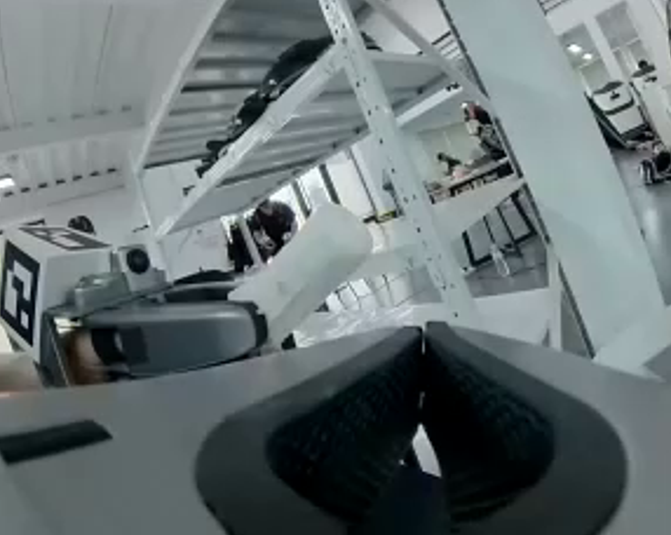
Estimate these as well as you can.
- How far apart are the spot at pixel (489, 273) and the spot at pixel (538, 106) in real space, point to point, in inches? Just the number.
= 80.7
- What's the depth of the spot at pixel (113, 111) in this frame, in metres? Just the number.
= 3.271
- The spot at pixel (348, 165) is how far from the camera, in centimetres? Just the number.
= 570.7
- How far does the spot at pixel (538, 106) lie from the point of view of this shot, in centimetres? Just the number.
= 75.2
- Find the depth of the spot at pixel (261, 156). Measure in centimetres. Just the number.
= 124.2
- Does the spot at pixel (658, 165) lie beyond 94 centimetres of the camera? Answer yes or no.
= yes
